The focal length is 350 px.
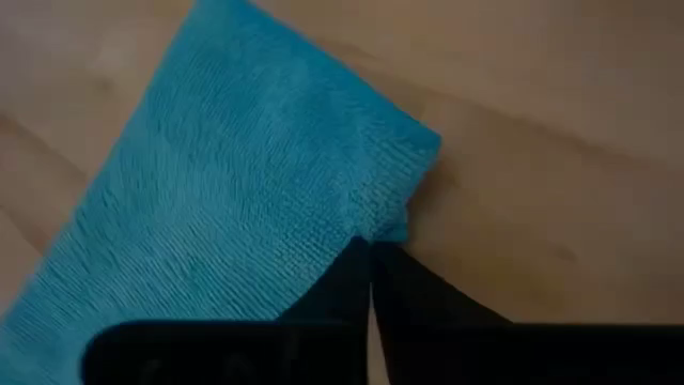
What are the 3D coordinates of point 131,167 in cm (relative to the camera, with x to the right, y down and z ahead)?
(-9.3, -1.3, 15.0)

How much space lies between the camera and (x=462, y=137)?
4.12 inches

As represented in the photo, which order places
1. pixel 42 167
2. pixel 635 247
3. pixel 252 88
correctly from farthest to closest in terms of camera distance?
1. pixel 42 167
2. pixel 252 88
3. pixel 635 247

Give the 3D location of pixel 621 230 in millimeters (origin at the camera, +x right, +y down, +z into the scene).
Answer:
(70, 9, 87)

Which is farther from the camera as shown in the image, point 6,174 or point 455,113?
point 6,174

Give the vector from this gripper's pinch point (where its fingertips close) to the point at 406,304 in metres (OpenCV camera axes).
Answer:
(0.002, 0.003, -0.040)

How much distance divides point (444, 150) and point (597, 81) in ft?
0.144

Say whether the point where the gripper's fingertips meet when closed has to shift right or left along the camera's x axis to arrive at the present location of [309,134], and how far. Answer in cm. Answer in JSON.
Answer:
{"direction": "left", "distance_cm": 2.3}

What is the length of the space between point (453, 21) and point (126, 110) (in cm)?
15.1

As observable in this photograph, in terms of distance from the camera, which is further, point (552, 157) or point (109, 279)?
point (109, 279)

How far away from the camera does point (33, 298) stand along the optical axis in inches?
6.32

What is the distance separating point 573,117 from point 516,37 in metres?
0.029

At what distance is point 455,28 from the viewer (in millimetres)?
110

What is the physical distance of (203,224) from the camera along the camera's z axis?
0.137 m

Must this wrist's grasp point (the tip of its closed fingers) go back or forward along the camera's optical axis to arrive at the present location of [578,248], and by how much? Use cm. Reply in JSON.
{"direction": "back", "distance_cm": 2.0}

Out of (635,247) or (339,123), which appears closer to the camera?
(635,247)

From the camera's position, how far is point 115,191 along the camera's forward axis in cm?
15.2

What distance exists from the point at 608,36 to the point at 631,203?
0.151 feet

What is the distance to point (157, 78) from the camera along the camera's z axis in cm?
15.0

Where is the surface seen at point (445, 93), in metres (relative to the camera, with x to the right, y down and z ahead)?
(0.032, -0.032, 0.109)

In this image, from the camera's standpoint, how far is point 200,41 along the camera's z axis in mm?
142

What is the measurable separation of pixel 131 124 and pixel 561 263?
6.74 inches

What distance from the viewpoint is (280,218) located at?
12.6cm

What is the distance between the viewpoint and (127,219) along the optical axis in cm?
14.9

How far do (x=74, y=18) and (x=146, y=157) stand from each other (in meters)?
0.112

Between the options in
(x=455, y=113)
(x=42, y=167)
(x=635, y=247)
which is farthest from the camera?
(x=42, y=167)

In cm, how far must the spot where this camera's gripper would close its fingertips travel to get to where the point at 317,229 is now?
2.4
